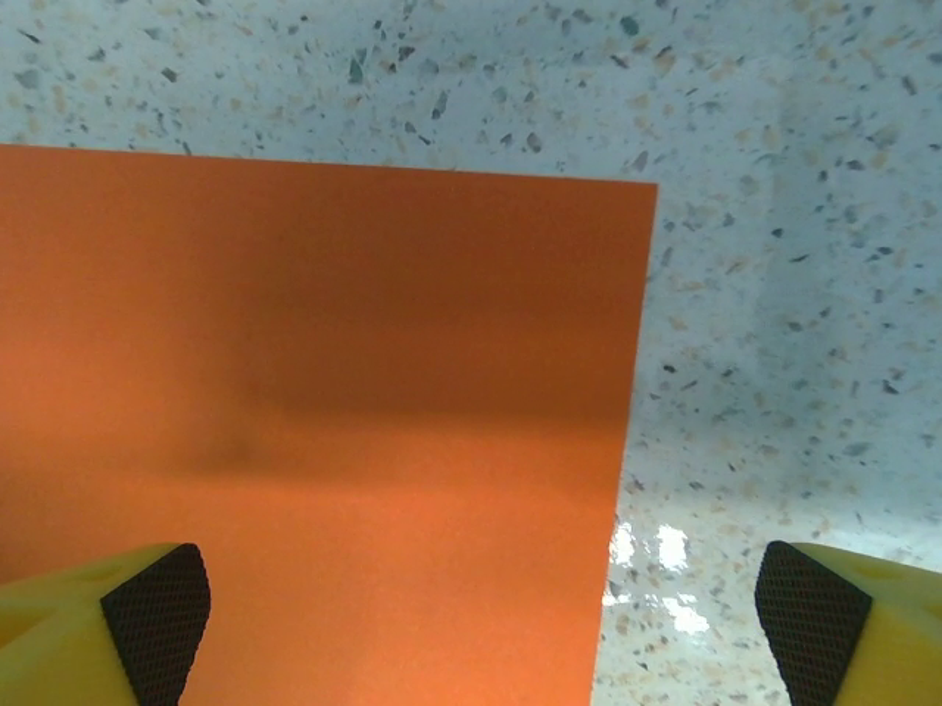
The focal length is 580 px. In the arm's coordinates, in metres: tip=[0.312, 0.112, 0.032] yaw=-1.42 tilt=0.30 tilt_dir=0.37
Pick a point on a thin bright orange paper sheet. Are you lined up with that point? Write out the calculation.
Thin bright orange paper sheet: at (348, 378)
Where the gripper would land: (488, 511)
Offset right in the picture ≈ -0.027 m
Offset up in the picture ≈ 0.027 m
Picture right, in the arm's axes = (cos(yaw), sin(yaw)) = (cos(-1.42), sin(-1.42)) = (0.150, -0.989)
Picture up, in the arm's axes = (-sin(yaw), cos(yaw)) = (0.989, 0.150)
Move = offset right × picture right + offset up × picture up = -0.027 × (0.150, -0.989) + 0.027 × (0.989, 0.150) = (0.023, 0.031) m
Target = tip + move = (0.312, 0.112) + (0.023, 0.031) = (0.335, 0.143) m
Distance to move = √(0.023² + 0.031²) = 0.039 m
Lined up (within 0.02 m)? 0.039 ≥ 0.02, so no
